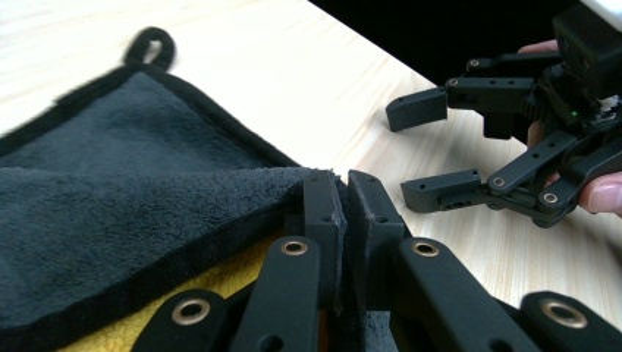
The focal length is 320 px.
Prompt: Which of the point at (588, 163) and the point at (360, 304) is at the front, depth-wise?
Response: The point at (360, 304)

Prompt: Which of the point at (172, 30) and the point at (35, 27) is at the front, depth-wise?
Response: The point at (35, 27)

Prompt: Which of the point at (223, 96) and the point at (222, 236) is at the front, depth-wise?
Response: The point at (222, 236)

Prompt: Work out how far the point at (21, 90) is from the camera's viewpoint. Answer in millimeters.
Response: 151mm

